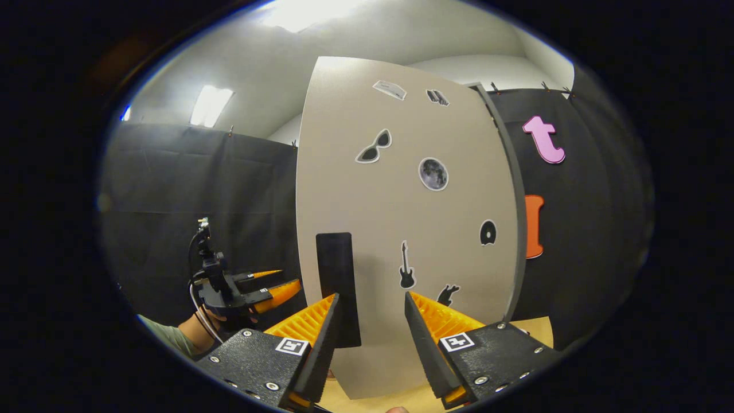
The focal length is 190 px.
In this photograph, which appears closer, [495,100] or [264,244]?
[495,100]

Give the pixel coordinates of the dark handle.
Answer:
[338, 275]

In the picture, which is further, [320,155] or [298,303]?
[298,303]

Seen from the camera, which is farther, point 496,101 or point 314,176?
point 496,101

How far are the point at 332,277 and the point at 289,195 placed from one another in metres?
0.90

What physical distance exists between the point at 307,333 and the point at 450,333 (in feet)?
0.26

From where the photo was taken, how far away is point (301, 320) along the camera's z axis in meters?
0.09

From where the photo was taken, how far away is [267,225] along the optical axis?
908 millimetres

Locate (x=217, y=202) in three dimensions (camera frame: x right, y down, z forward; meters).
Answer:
(-0.839, -0.056, 0.764)

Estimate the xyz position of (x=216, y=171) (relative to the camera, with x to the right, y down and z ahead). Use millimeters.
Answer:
(-859, -256, 752)

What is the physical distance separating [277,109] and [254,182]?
1985mm

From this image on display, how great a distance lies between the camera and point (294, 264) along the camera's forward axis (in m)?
0.81

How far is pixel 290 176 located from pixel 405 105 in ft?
2.93

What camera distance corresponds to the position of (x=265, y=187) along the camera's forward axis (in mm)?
926

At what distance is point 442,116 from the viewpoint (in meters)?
0.25

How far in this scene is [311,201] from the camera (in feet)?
0.60

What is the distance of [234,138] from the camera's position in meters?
0.81

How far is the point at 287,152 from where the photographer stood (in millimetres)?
1010
